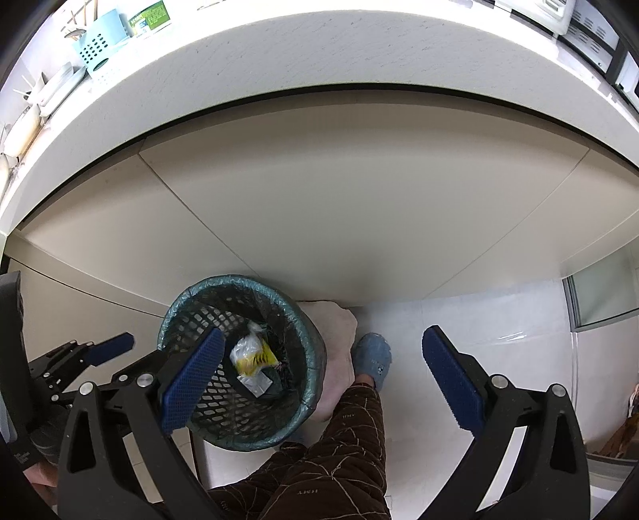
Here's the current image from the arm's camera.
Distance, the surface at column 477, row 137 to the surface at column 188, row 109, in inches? The surface at column 188, row 109 lies at a distance from the surface at column 477, row 137 of about 7 in.
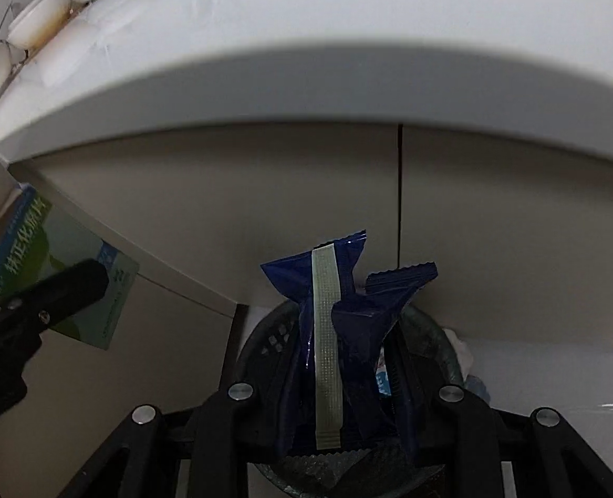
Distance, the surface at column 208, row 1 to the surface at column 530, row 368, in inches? The surface at column 530, row 368 lies at a distance from the surface at column 208, row 1 of about 39 in.
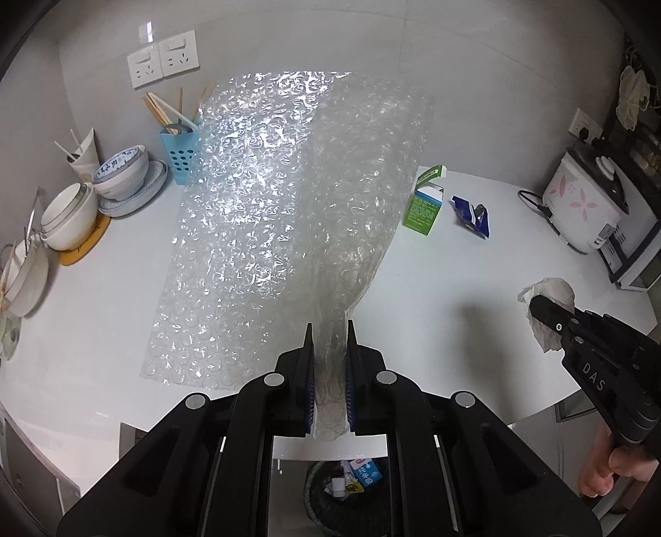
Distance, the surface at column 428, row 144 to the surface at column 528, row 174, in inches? The surface at column 528, row 174 lies at a distance from the surface at column 428, row 144 of about 14 in.
